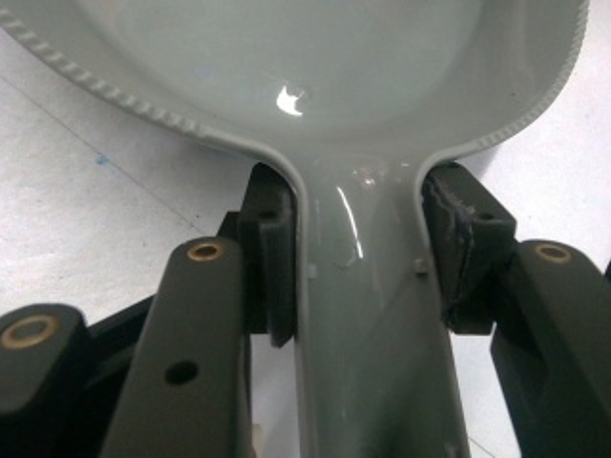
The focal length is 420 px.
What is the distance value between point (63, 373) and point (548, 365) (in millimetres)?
69

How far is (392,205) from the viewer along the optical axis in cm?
9.5

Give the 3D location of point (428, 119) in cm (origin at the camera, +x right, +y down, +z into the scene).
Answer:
(3.8, -3.4, 12.5)

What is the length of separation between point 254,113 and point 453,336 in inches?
3.65

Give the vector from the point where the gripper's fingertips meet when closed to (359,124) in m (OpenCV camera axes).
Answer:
(0.006, -0.027, 0.019)

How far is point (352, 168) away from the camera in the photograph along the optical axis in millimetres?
100

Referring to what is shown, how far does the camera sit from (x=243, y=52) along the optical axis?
0.402ft

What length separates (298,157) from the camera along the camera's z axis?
10.0 cm

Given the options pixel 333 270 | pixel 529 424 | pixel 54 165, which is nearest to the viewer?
pixel 529 424

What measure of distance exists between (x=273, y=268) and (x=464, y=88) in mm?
94

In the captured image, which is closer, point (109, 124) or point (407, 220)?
point (407, 220)

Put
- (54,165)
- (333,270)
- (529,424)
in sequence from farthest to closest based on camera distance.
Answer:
(54,165), (333,270), (529,424)

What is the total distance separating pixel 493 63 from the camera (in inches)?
5.21

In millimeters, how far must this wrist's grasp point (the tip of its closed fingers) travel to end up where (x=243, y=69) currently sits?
53

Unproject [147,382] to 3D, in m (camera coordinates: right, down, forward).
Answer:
(-0.020, 0.019, 0.053)

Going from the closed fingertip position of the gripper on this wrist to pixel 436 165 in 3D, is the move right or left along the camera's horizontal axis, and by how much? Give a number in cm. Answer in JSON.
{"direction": "right", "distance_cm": 2.1}

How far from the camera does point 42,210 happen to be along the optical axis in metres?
0.109

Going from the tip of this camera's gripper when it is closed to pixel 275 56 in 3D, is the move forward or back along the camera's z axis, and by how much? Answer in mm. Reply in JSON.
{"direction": "forward", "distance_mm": 18}

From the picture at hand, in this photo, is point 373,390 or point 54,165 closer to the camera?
point 373,390

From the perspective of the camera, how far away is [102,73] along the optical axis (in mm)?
88

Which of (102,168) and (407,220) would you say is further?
(102,168)

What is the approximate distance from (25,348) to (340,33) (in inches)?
4.74

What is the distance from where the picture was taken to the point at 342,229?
0.093 m

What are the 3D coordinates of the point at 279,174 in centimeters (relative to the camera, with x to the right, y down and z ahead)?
(-0.6, -1.3, 9.8)

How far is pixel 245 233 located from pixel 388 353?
0.122 feet

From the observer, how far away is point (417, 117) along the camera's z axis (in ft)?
0.418

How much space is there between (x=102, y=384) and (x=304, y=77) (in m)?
0.099
